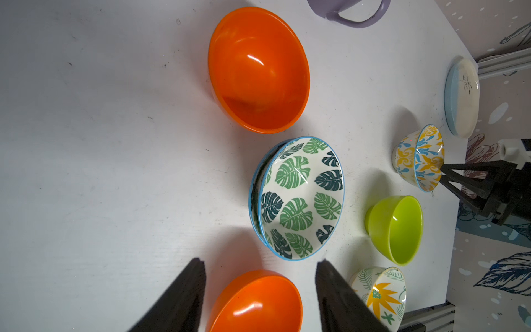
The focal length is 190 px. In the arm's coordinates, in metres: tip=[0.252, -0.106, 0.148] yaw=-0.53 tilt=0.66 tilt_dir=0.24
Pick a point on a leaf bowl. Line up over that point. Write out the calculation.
Leaf bowl: at (302, 198)
Spot straight below the gripper: (204, 206)
Gap right in the picture ≈ 0.120 m
Gap up in the picture ≈ 0.002 m
Picture right, in the arm's axes = (cos(yaw), sin(yaw)) = (cos(-0.53), sin(-0.53)) = (0.863, -0.506)
Picture up, in the arm's axes = (-sin(yaw), cos(yaw)) = (0.506, 0.863)
Move = gap right × picture right + gap up × picture up = 0.120 × (0.863, -0.506) + 0.002 × (0.506, 0.863) = (0.105, -0.059) m
Goal = tip + move = (0.252, -0.106) + (0.105, -0.059) = (0.357, -0.165) m
Length of the move = √(0.105² + (-0.059)²) = 0.120 m
Lined up to begin with (within 0.02 m)? 0.120 ≥ 0.02, so no
